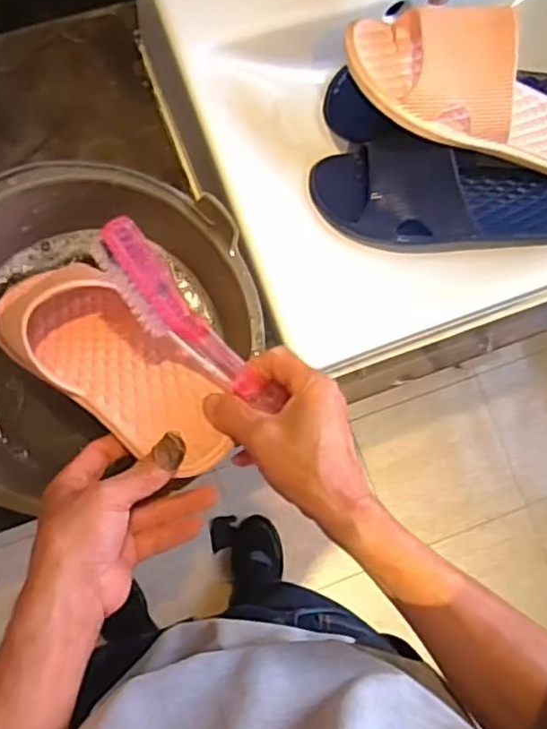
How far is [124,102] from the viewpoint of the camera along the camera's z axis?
75.7 cm

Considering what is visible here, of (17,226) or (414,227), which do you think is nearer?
(17,226)

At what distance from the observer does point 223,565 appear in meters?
1.361

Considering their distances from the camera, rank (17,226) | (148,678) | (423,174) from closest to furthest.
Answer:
(148,678) < (17,226) < (423,174)

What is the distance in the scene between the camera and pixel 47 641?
1.244 feet

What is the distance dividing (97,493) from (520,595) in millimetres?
1220

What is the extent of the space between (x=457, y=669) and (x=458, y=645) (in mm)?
16

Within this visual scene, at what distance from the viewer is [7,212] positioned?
1.831 feet

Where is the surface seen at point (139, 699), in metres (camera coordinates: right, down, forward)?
(-0.077, 0.193, 0.374)

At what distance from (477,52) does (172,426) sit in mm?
385

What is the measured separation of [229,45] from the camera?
2.095ft

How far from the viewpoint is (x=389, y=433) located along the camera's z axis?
59.34 inches

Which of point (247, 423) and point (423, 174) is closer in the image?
point (247, 423)

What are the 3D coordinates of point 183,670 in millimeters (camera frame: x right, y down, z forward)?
(-56, 189, 404)

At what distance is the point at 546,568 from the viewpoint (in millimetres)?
1392

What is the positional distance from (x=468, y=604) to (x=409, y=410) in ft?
3.624

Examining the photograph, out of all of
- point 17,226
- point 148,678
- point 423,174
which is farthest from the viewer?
point 423,174

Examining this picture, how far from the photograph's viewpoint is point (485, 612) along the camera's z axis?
408mm

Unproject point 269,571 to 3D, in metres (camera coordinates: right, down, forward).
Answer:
(-0.009, 0.404, 1.284)

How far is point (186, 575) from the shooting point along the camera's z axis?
4.398ft

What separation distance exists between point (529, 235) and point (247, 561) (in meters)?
0.882

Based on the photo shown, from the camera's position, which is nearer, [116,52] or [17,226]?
[17,226]

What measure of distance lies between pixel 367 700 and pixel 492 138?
0.476 meters
